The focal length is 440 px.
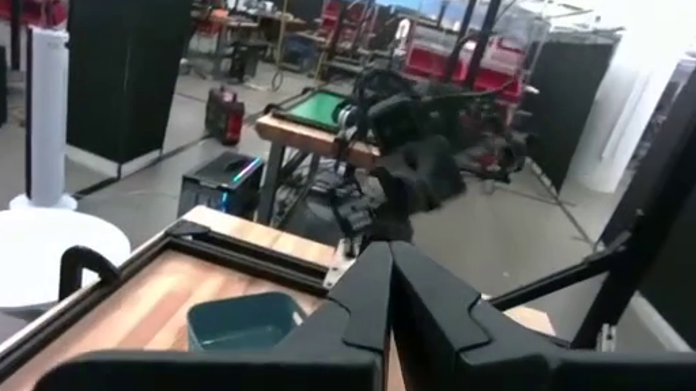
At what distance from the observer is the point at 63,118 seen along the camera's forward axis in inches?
87.85

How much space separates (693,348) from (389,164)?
9.873 feet

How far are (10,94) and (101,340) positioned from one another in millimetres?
4073

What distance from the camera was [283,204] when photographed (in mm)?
2567

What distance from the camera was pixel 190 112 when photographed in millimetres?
4727

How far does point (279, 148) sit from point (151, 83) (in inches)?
67.17

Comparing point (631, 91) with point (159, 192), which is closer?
point (159, 192)

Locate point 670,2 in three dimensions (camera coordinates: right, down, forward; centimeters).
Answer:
(326.4, -195.8, 432.1)

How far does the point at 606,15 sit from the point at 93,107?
16.567ft

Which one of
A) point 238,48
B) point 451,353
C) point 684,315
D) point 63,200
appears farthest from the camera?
point 238,48

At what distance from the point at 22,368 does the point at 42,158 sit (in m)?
2.144

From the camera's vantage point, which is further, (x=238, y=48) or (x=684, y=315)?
(x=238, y=48)

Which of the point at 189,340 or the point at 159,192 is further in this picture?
the point at 159,192

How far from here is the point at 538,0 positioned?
490.3cm

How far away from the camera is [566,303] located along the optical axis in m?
2.845

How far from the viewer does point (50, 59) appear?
2.053 m

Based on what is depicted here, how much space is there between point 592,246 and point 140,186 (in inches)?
149.06

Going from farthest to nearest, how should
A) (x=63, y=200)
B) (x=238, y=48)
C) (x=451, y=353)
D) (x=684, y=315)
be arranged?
(x=238, y=48)
(x=684, y=315)
(x=63, y=200)
(x=451, y=353)

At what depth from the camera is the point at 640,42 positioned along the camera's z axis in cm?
454.2

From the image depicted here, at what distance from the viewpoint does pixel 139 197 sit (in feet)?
9.221

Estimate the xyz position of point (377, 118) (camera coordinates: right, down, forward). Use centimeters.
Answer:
(2.9, -7.7, 44.0)

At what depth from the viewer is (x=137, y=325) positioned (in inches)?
23.61

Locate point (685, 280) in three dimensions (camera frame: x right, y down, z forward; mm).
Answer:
(2086, 524, 2672)
